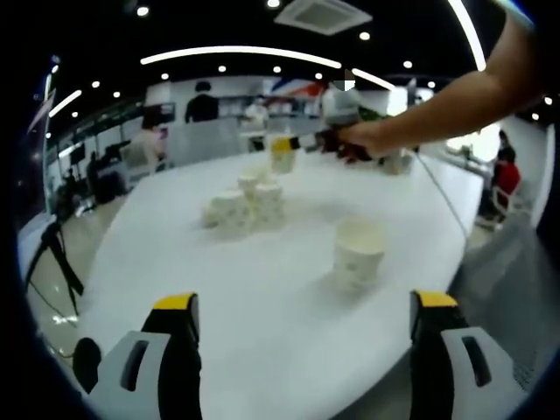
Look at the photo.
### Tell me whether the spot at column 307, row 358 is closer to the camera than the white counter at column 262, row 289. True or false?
True.

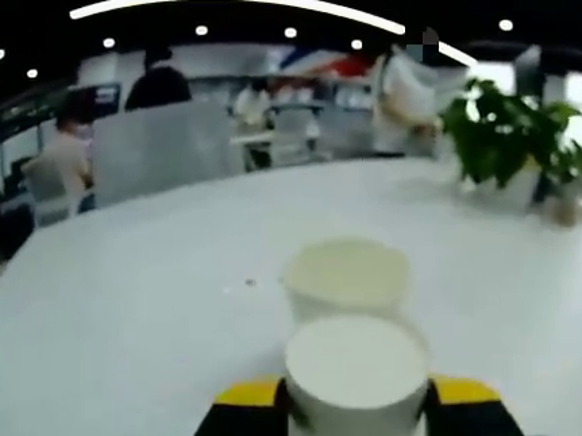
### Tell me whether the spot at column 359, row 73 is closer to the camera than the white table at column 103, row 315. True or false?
False.

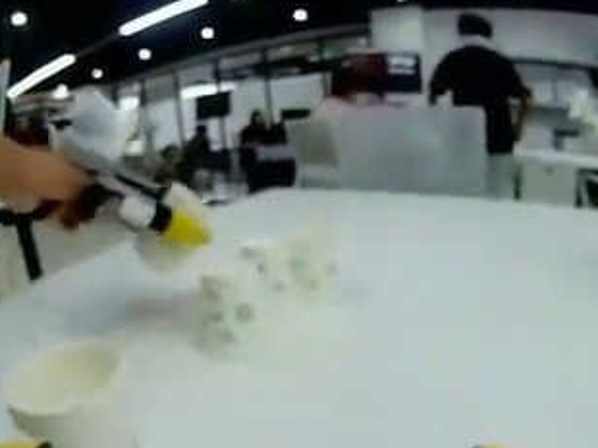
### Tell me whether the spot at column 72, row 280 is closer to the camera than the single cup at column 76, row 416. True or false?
False.

